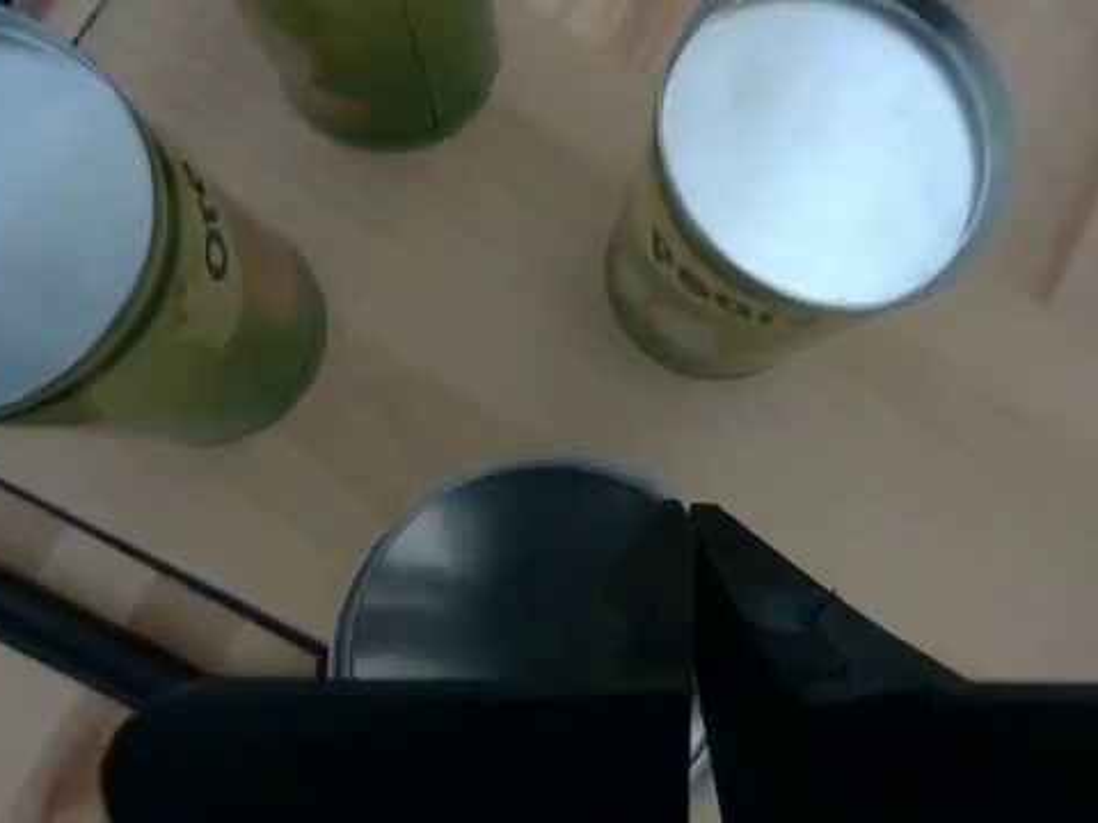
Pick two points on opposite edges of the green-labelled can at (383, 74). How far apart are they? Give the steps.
Real size ≈ 5.7 cm
Opposite edges: (277, 74), (495, 74)
Size in pixels = 495 − 277 = 218 px
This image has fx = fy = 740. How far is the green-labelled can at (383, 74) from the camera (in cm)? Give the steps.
Depth = focal length × real size ÷ size in pixels = 740 × 5.7 ÷ 218 = 19.3 cm
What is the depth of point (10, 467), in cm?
20.1
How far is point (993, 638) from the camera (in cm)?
23.5
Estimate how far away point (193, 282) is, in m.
0.133
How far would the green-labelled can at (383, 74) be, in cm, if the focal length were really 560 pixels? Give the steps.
Depth = focal length × real size ÷ size in pixels = 560 × 5.7 ÷ 218 = 14.6 cm
